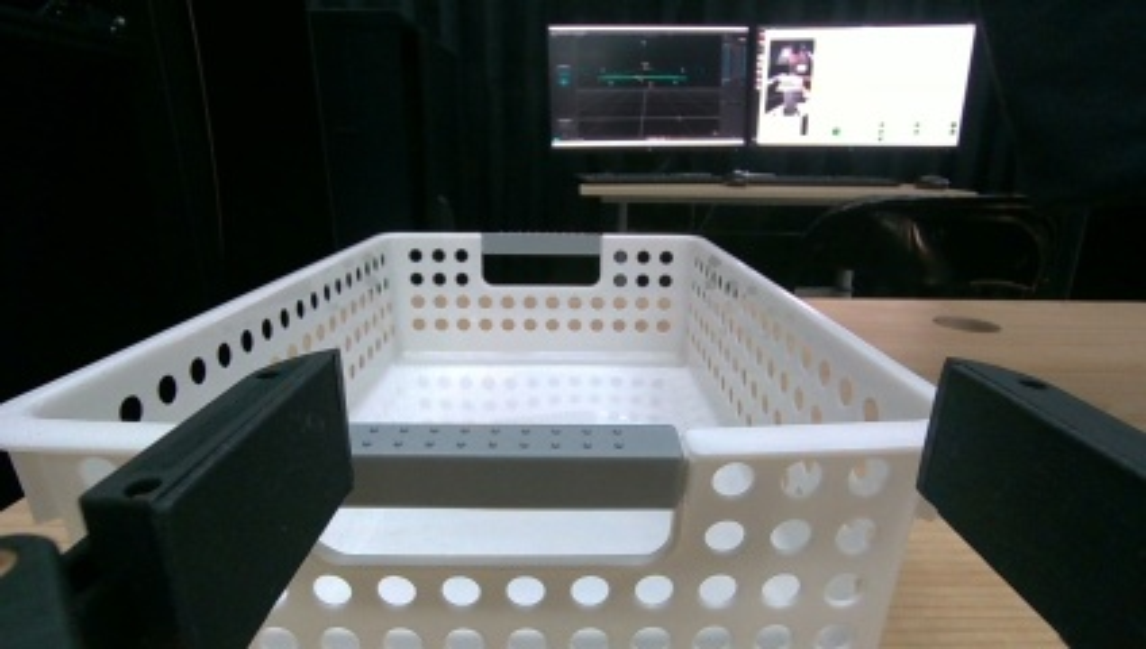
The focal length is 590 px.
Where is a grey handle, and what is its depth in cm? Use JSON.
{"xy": [522, 463], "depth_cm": 11.1}
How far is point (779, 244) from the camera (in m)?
2.096
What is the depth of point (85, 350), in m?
1.067
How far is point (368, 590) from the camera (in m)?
0.134
